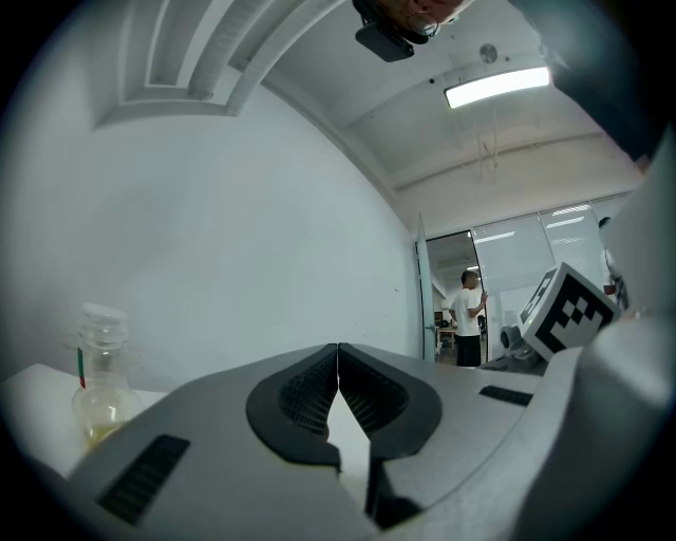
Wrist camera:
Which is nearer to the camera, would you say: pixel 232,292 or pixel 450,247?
Pixel 232,292

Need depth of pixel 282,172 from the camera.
Approximately 2.5 ft

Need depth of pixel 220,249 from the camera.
Approximately 1.6 ft

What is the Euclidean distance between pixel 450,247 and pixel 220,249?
Approximately 9.6 ft

